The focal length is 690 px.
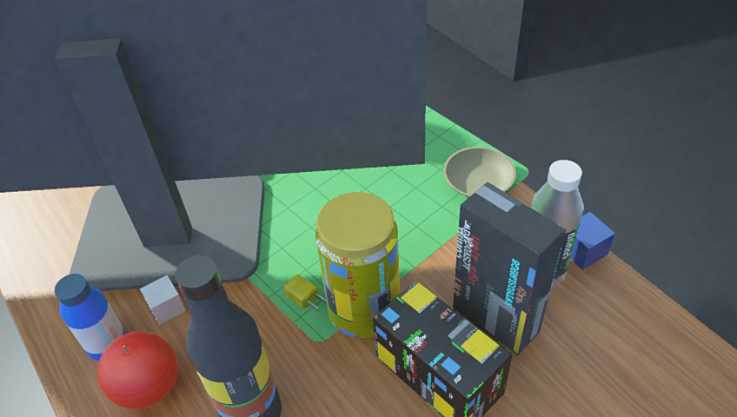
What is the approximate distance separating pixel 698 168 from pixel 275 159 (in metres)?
1.613

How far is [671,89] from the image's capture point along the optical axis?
2212 millimetres

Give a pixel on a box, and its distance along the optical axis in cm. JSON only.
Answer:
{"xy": [441, 354], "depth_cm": 62.5}

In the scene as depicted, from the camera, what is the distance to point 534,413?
0.663 meters

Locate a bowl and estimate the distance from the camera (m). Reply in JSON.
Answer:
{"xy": [478, 169], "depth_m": 0.879}

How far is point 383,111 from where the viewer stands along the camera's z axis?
0.709 metres

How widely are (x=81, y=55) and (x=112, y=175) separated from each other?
15.1cm

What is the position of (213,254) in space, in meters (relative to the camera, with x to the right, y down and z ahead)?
(-0.181, 0.054, 0.801)

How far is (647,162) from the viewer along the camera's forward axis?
200.1 centimetres

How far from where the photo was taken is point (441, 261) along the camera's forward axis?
791mm

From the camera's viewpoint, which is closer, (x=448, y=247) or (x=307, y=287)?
(x=307, y=287)

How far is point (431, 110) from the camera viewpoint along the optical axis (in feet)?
3.170

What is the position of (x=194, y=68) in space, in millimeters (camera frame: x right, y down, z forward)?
(-167, -135, 659)

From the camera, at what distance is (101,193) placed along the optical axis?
0.877 meters

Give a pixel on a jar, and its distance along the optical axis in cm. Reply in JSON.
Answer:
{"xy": [357, 260], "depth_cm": 62.7}

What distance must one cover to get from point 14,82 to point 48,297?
257 mm

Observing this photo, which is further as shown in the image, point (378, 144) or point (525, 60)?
point (525, 60)

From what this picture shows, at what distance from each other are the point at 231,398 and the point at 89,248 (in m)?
0.330

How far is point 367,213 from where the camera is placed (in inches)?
25.28

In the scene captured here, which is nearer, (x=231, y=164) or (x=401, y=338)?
(x=401, y=338)
